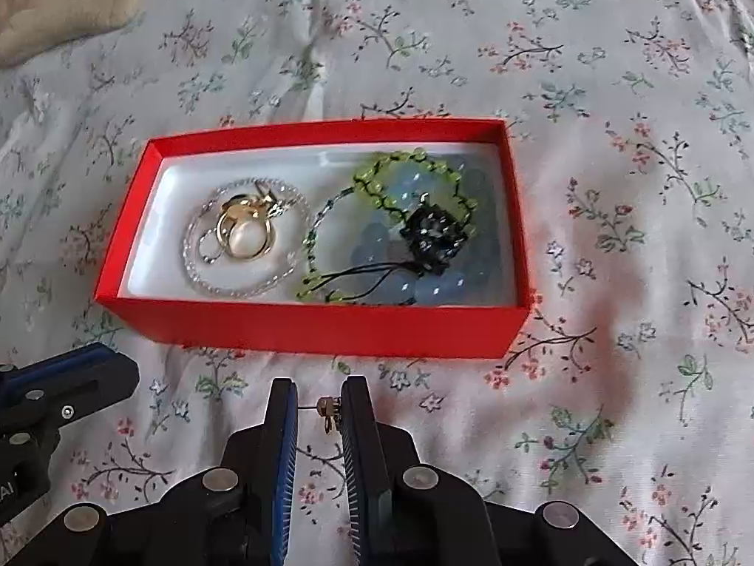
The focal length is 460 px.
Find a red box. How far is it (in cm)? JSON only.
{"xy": [230, 324], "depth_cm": 18.9}
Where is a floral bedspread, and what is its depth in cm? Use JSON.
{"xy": [707, 374], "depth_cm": 15.5}
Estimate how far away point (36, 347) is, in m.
0.25
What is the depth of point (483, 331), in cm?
16.6
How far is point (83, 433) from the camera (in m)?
0.21
